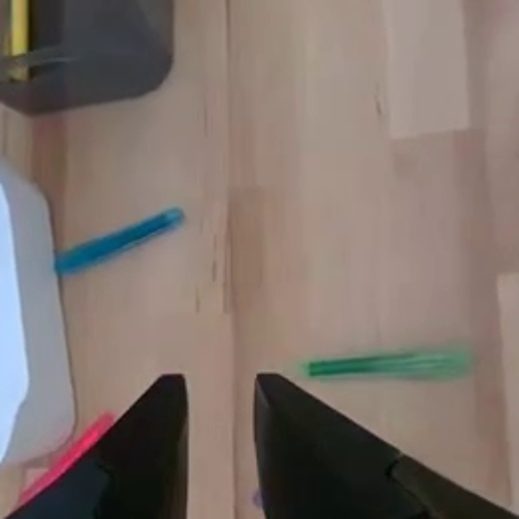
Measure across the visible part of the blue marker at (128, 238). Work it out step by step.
Physical size ≈ 8.9 cm
Opposite edges: (57, 267), (184, 216)
Size in pixels = √((184 - 57)² + (267 - 216)²) = 137 px
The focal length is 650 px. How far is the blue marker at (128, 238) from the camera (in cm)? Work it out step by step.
Distance = focal length · physical size / size in pixels = 650 · 8.9 / 137 = 42.2 cm
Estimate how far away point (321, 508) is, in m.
0.07
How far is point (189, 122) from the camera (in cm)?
40.2
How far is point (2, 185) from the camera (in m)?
0.37
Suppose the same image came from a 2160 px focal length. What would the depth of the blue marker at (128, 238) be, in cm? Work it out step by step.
Distance = focal length · physical size / size in pixels = 2160 · 8.9 / 137 = 140.3 cm
